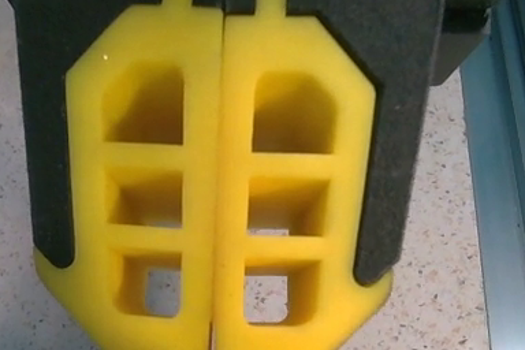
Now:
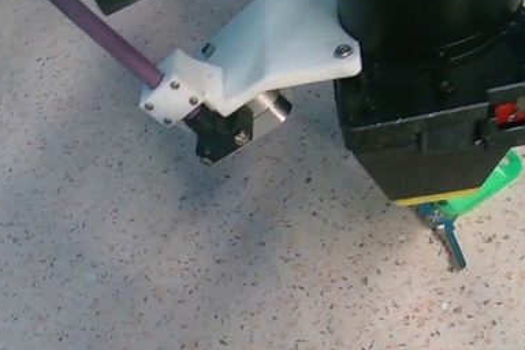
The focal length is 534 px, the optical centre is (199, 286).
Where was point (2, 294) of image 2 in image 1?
out of view
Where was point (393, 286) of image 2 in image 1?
out of view
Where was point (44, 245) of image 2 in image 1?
out of view
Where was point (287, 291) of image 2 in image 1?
out of view
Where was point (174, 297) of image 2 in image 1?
out of view
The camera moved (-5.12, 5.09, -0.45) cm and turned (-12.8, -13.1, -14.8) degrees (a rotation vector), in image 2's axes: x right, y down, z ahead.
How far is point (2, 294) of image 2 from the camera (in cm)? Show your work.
In image 1: out of view, so can't triangulate
Estimated depth ≈ 33.5 cm
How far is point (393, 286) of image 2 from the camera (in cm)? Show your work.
In image 1: out of view, so can't triangulate
Estimated depth ≈ 25.8 cm
